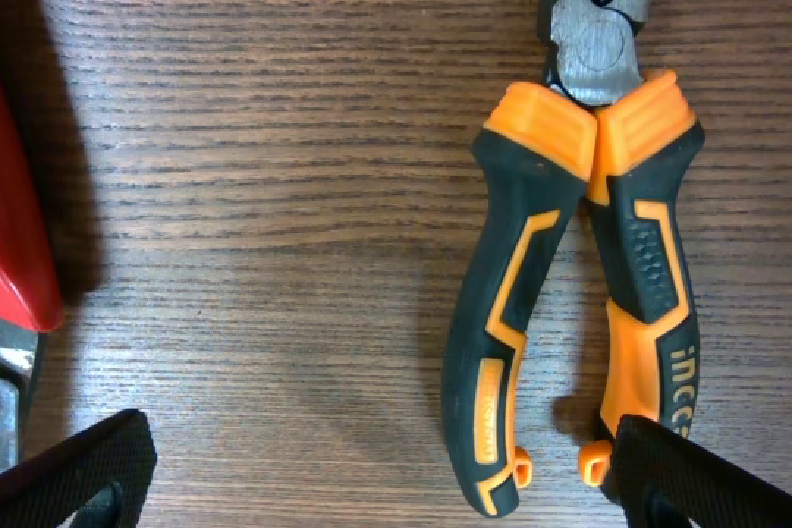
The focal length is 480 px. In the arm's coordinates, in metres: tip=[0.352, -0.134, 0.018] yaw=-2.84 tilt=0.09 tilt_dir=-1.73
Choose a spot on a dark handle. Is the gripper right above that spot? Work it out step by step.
Dark handle: at (537, 191)
Going straight down, the gripper lands at: (379, 358)
Error right in the image ~ 0.029 m
Error up in the image ~ 0.047 m
Image right, in the arm's axes = (cos(yaw), sin(yaw)) = (cos(-2.84), sin(-2.84)) = (-0.955, -0.297)
Image up, in the arm's axes = (-sin(yaw), cos(yaw)) = (0.297, -0.955)
Move = error right * image right + error up * image up = 0.029 * (-0.955, -0.297) + 0.047 * (0.297, -0.955) = (-0.014, -0.053) m
Goal = tip + move = (0.352, -0.134) + (-0.014, -0.053) = (0.338, -0.187) m
Length of the move = sqrt((-0.014)**2 + (-0.053)**2) = 0.055 m
Lined up (within 0.02 m)? 0.055 >= 0.02, so no
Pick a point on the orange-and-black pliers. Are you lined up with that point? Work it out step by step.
Orange-and-black pliers: at (591, 134)
Going straight down, the gripper lands at: (379, 358)
Error right in the image ~ 0.039 m
Error up in the image ~ 0.058 m
Image right, in the arm's axes = (cos(yaw), sin(yaw)) = (cos(-2.84), sin(-2.84)) = (-0.955, -0.297)
Image up, in the arm's axes = (-sin(yaw), cos(yaw)) = (0.297, -0.955)
Move = error right * image right + error up * image up = 0.039 * (-0.955, -0.297) + 0.058 * (0.297, -0.955) = (-0.020, -0.067) m
Goal = tip + move = (0.352, -0.134) + (-0.020, -0.067) = (0.332, -0.201) m
Length of the move = sqrt((-0.020)**2 + (-0.067)**2) = 0.070 m
Lined up (within 0.02 m)? 0.070 >= 0.02, so no
